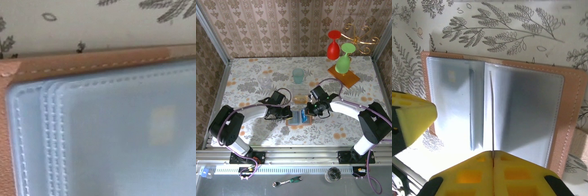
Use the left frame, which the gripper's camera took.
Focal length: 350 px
Q1. From this vantage point, how far off is the spot at pixel (110, 142)? Roughly is fine.
A1. 88 mm

Q2. From this vantage point, how far off is the spot at pixel (4, 114)? Roughly is fine.
A2. 78 mm

Q3. Check: the spot at pixel (117, 58) nearer than 40 mm to camera?
A3. no

Q4. Guess how far the spot at pixel (105, 115) is from the lens. Roughly is fine.
A4. 85 mm

Q5. depth from camera for the spot at pixel (16, 129)
Roughly is fine.
A5. 79 mm

Q6. need distance the spot at pixel (105, 115) to the spot at pixel (4, 114)
Roughly is fine.
A6. 23 mm

Q7. For this image, determine the depth of the spot at pixel (60, 96). Roughly is fine.
A7. 79 mm

Q8. need distance the spot at pixel (16, 129) to the spot at pixel (94, 47)
Roughly is fine.
A8. 30 mm

